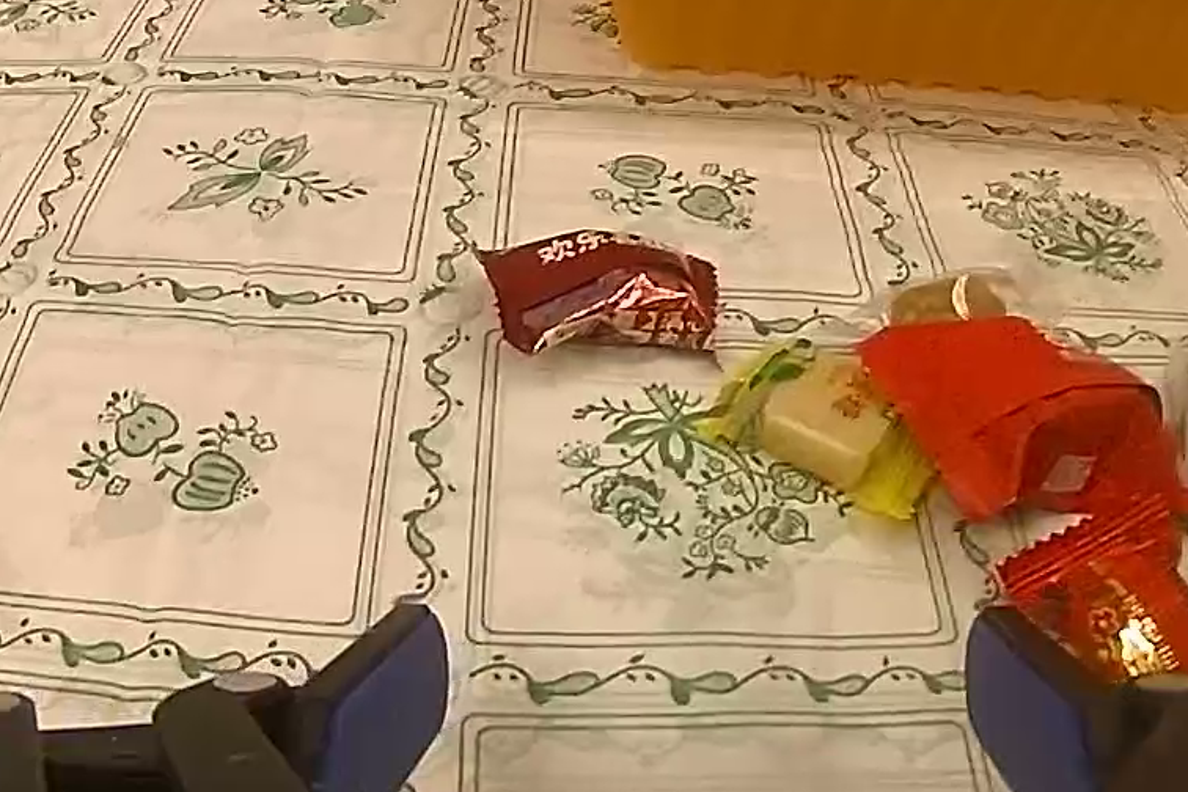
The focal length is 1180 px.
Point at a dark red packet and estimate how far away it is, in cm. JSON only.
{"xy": [599, 289], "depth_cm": 23.3}
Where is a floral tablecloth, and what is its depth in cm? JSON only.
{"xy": [110, 289], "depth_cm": 23.3}
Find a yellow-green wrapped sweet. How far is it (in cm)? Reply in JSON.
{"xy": [821, 426], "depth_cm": 22.0}
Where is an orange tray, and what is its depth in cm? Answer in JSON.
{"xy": [943, 40], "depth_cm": 31.8}
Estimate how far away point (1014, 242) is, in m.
0.288
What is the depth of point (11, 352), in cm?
21.5
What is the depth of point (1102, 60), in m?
0.326
